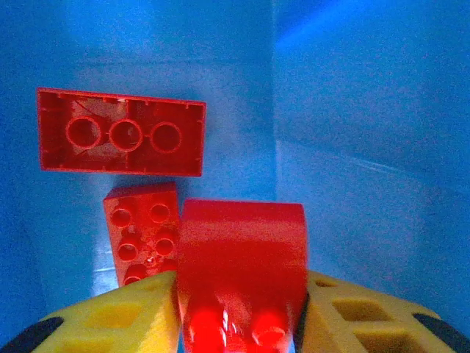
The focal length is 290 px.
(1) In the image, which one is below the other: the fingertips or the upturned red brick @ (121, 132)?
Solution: The fingertips.
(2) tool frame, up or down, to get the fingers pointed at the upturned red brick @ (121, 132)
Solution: Up.
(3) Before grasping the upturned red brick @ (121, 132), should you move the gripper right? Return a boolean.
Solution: False
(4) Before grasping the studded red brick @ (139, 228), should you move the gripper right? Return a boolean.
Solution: False
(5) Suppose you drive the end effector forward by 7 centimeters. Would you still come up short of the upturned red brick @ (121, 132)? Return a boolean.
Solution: False
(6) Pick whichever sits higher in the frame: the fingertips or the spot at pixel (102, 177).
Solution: The spot at pixel (102, 177).
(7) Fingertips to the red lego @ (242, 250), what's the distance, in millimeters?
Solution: ~27 millimeters.
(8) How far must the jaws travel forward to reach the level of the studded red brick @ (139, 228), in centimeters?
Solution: ~4.2 centimeters.
